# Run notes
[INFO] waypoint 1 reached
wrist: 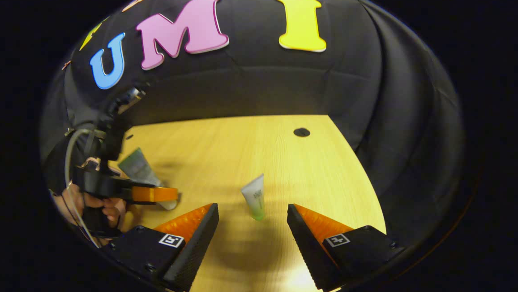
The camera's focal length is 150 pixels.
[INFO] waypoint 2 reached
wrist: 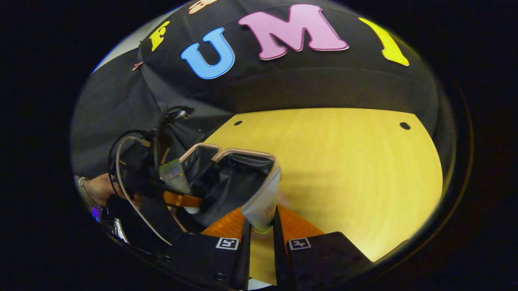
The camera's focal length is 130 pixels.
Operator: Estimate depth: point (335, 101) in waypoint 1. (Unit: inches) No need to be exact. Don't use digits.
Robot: nineteen inches
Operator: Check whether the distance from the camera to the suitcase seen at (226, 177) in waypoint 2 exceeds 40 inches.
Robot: nope
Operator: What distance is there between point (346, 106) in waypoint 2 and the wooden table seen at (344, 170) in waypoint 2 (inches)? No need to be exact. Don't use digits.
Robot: fifteen inches
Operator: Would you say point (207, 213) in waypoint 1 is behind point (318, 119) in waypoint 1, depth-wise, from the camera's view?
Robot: nope
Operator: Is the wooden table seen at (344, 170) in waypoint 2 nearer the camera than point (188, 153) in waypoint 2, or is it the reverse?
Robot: the wooden table seen at (344, 170) in waypoint 2
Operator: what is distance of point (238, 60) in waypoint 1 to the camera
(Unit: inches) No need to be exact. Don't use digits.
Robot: fifteen inches
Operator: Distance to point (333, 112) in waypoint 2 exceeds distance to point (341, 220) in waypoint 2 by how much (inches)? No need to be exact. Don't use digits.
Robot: twelve inches
